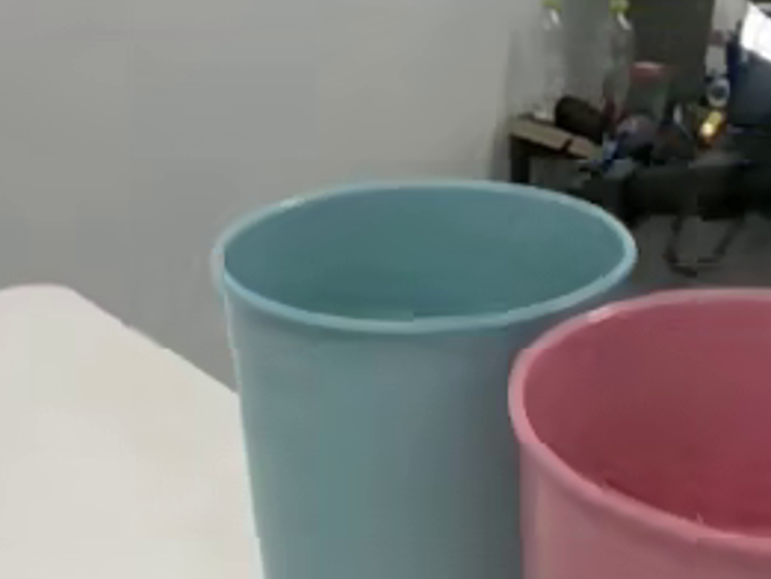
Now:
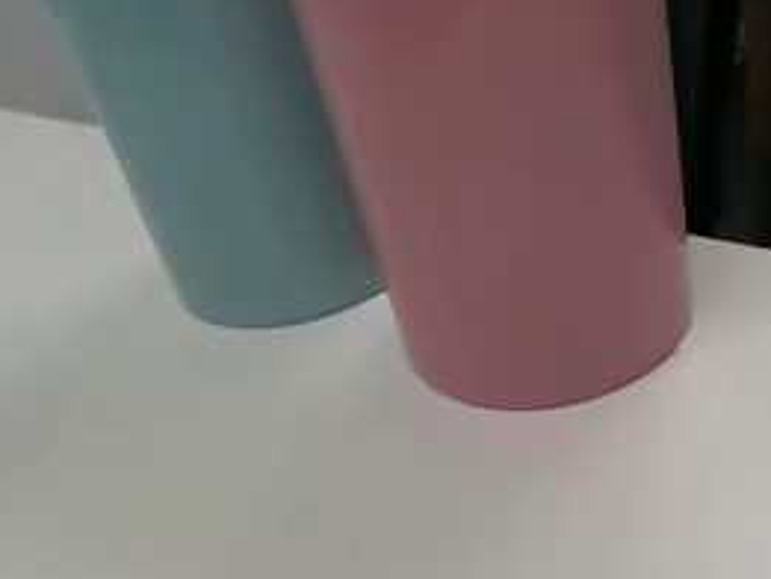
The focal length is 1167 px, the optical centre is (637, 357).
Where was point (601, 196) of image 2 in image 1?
out of view
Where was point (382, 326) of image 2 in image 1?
out of view
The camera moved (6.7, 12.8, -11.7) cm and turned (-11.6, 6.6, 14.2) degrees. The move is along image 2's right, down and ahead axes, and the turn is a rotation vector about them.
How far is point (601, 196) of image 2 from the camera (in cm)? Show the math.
Same point in image 1: out of view, so can't triangulate
Estimated depth ≈ 48.4 cm
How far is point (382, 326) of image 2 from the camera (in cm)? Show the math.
Same point in image 1: out of view, so can't triangulate
Estimated depth ≈ 61.4 cm
